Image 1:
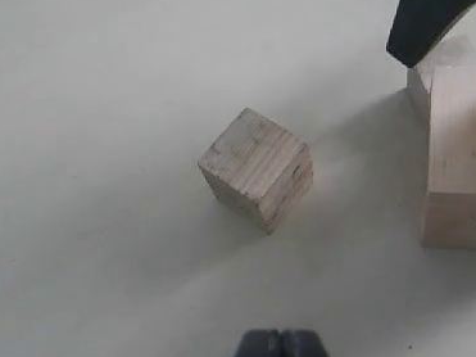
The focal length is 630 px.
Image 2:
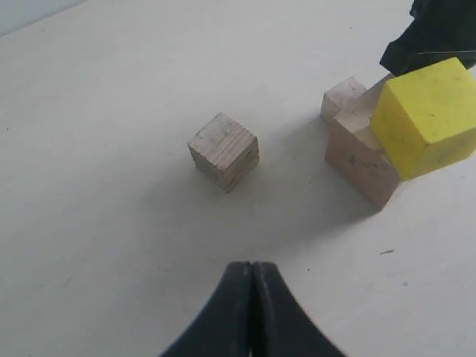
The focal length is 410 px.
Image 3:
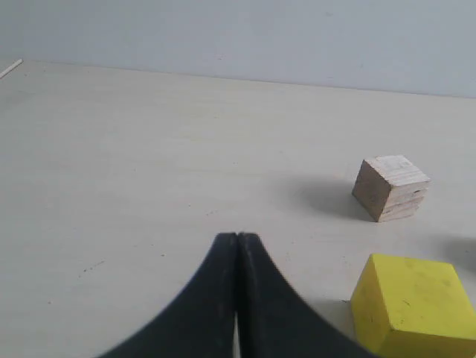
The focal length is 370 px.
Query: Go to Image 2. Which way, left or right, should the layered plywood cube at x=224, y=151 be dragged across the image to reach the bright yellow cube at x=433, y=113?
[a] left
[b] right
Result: [b] right
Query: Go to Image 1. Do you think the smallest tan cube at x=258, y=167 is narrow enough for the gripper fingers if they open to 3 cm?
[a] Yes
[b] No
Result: [b] No
